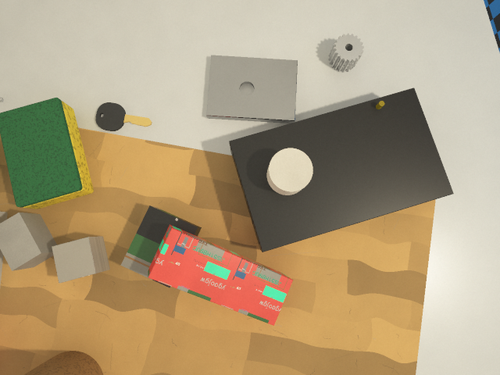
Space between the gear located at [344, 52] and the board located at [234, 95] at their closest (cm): 3.2
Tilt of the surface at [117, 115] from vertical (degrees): 90
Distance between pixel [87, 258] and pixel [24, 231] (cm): 5.8
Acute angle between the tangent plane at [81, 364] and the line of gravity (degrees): 1
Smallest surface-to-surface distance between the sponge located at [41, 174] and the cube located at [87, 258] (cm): 4.0
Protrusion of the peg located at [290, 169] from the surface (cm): 2.5
